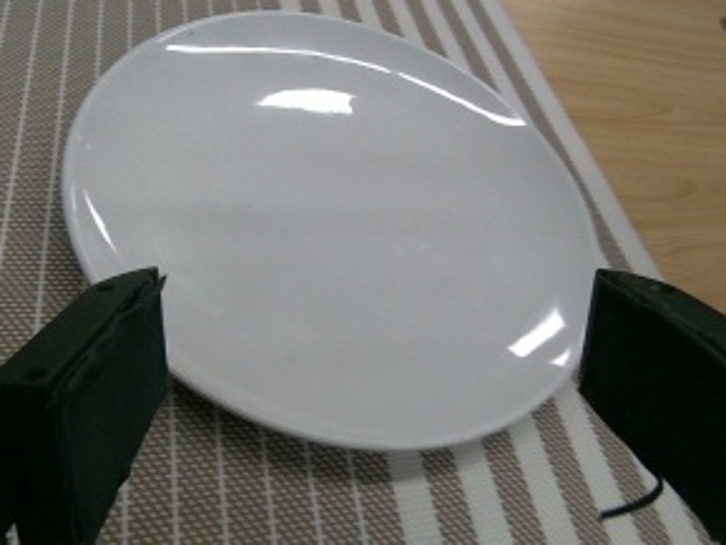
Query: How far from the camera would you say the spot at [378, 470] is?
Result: 166 mm
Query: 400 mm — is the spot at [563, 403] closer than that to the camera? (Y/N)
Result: Y
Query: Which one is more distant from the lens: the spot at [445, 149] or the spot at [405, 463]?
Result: The spot at [445, 149]
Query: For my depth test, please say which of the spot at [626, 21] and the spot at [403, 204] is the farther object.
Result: The spot at [626, 21]
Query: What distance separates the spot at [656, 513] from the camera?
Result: 187 mm
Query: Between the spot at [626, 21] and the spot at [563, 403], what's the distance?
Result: 323 mm
